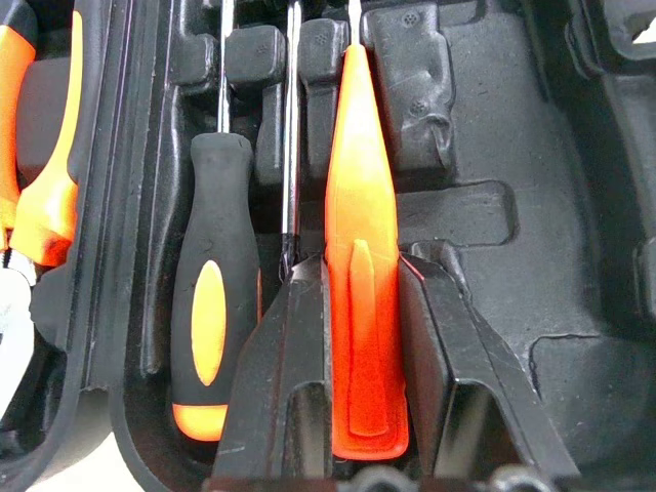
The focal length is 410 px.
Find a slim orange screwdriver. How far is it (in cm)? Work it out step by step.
Location: (370, 407)
Opposite edges: (325, 231), (397, 229)
Apparent size = sqrt((397 - 325)**2 + (231 - 229)**2) = 72 px
Physical size ~ 1.6 cm
Depth = focal length * physical size / apparent size = 410 * 1.6 / 72 = 9.1 cm
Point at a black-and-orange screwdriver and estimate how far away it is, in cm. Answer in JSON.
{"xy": [217, 282], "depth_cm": 9.9}
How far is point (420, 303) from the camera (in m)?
0.07
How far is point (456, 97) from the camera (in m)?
0.12
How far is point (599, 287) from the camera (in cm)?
9.9
